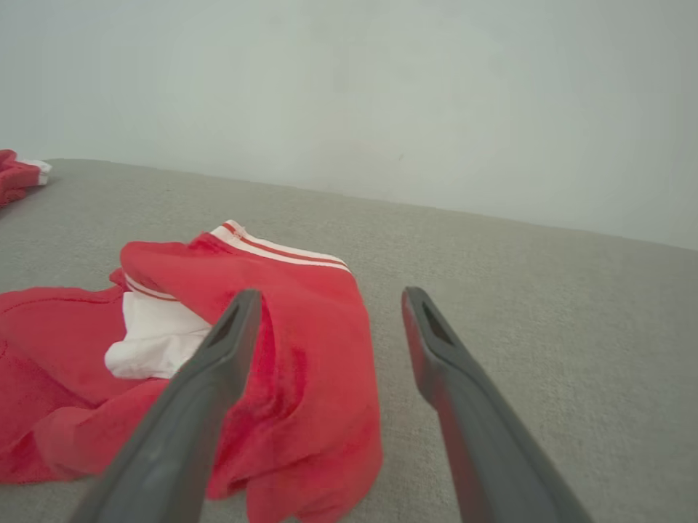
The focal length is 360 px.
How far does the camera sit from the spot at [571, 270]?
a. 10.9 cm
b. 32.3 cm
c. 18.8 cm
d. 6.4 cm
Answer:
b. 32.3 cm
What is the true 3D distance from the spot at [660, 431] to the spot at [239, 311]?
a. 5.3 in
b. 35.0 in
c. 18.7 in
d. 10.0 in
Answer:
d. 10.0 in
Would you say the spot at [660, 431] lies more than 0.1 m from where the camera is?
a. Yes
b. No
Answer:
a. Yes
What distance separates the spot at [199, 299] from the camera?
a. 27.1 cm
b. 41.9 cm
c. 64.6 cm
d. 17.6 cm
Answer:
d. 17.6 cm
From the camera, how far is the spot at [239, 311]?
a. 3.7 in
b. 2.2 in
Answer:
a. 3.7 in
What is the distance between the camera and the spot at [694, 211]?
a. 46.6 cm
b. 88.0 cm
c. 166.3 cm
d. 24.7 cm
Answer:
a. 46.6 cm
